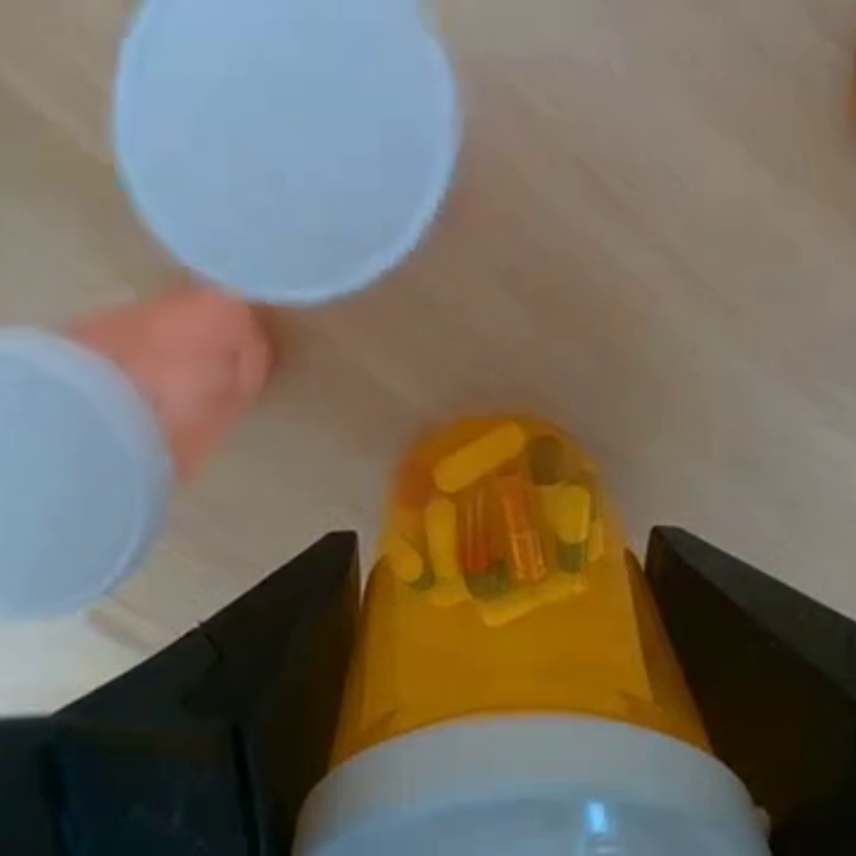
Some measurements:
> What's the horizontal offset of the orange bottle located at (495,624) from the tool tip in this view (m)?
Left by 0.004 m
